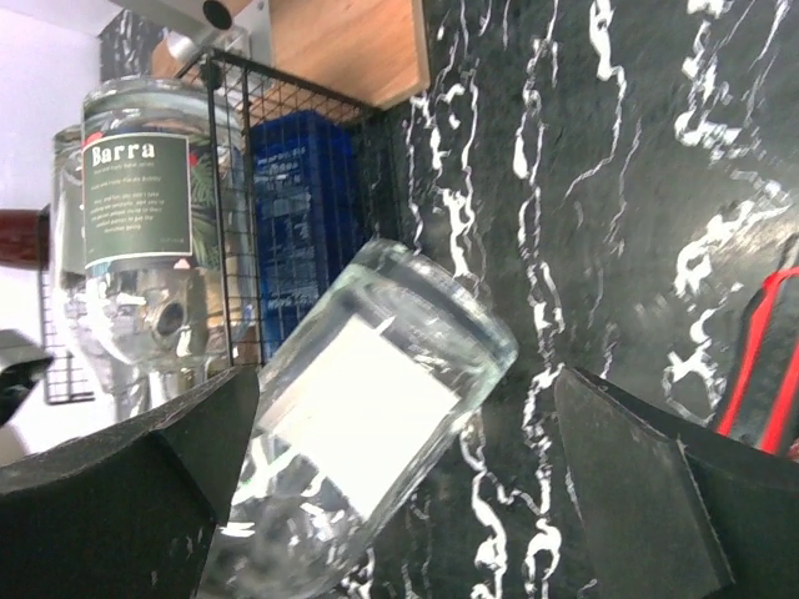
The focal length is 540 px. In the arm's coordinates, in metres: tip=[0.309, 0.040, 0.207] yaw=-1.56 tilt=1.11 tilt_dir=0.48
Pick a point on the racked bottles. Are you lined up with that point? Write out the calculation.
Racked bottles: pixel (137, 200)
Spot straight below the gripper: (647, 353)
Gap right in the image ≈ -0.200 m
Gap up in the image ≈ 0.084 m
Image right, in the arm's axes = (cos(yaw), sin(yaw)) = (cos(-1.56), sin(-1.56)) = (0.011, -1.000)
Image up, in the arm's axes = (-sin(yaw), cos(yaw)) = (1.000, 0.011)
Move = gap right · image right + gap up · image up = -0.200 · (0.011, -1.000) + 0.084 · (1.000, 0.011) = (0.082, 0.201) m
New position = tip + move = (0.309, 0.040) + (0.082, 0.201) = (0.391, 0.241) m
Length of the move = √(0.082² + 0.201²) = 0.217 m
Lined up (within 0.02 m)? 0.217 ≥ 0.02, so no
